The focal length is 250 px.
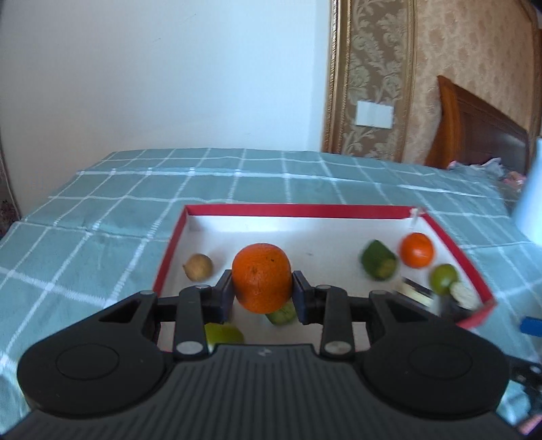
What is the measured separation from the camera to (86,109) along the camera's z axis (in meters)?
0.62

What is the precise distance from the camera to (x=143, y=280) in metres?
0.22

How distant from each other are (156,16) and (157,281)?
78.6 cm

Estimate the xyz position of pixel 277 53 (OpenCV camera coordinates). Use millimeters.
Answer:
(45, -517, 697)

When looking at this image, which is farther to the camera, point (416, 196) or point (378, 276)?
point (416, 196)

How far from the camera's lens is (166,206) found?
35.0 centimetres

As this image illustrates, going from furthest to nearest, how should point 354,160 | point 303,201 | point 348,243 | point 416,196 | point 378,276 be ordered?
point 354,160
point 416,196
point 303,201
point 348,243
point 378,276

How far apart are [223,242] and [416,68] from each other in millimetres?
1079

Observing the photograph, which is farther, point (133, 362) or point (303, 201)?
point (303, 201)

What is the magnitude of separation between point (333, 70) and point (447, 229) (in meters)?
0.59

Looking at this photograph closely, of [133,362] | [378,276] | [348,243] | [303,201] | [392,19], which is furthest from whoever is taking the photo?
[392,19]

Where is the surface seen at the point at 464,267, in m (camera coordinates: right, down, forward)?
(0.225, 0.061, 0.212)

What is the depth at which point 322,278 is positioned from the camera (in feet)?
0.78

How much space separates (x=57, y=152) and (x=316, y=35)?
3.213ft

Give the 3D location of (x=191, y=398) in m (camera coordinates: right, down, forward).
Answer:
(-0.015, 0.039, 0.041)

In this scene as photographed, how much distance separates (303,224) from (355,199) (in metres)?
0.15

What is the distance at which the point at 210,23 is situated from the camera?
597mm

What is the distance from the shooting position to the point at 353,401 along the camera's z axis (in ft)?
0.13

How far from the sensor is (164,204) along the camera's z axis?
35.2 cm

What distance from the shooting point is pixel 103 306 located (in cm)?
18.6

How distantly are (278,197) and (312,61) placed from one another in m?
0.62

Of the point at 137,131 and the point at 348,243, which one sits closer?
the point at 348,243

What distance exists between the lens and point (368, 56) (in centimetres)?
68.4
